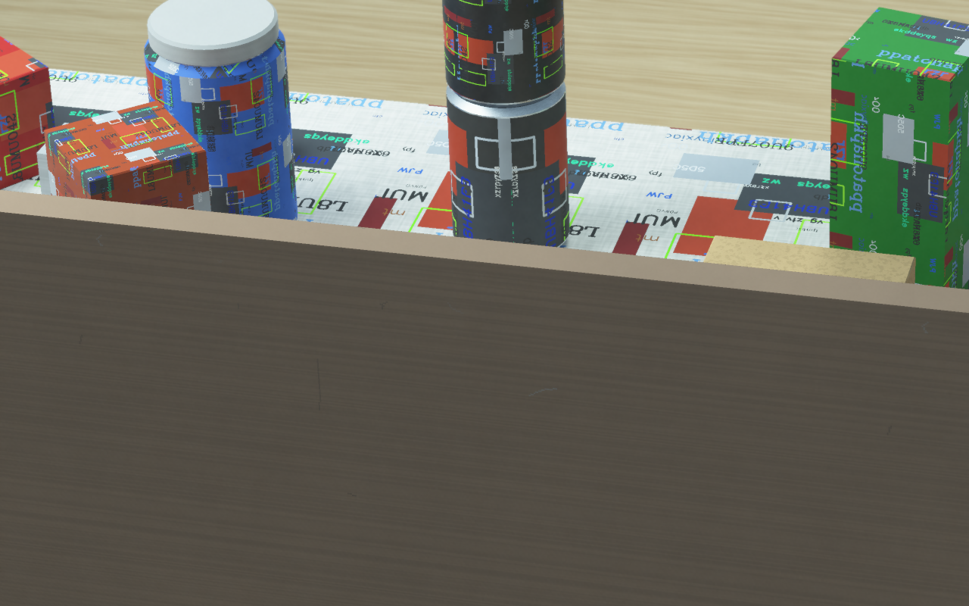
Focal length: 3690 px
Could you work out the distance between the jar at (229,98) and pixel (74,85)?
0.30m
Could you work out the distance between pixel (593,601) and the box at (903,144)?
0.47m
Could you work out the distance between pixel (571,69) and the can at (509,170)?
2.21m
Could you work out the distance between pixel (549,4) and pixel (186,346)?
0.53m
